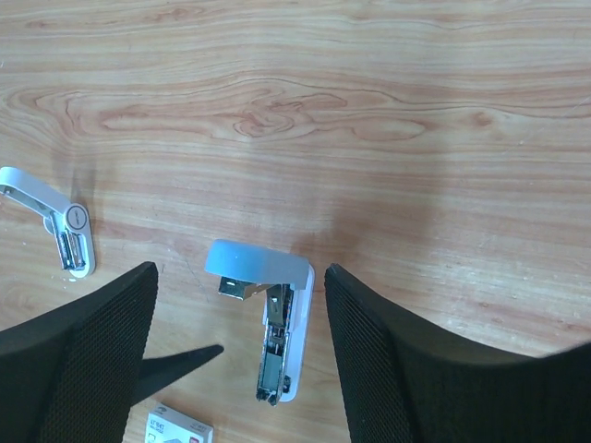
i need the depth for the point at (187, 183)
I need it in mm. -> Roughly 305 millimeters
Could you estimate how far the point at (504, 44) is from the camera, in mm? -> Roughly 236 millimeters
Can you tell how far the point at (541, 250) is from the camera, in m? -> Roughly 0.241 meters
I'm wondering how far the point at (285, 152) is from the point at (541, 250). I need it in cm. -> Roughly 16.5 centimeters
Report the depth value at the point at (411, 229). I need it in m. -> Roughly 0.260 meters
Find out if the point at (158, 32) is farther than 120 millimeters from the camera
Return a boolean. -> True
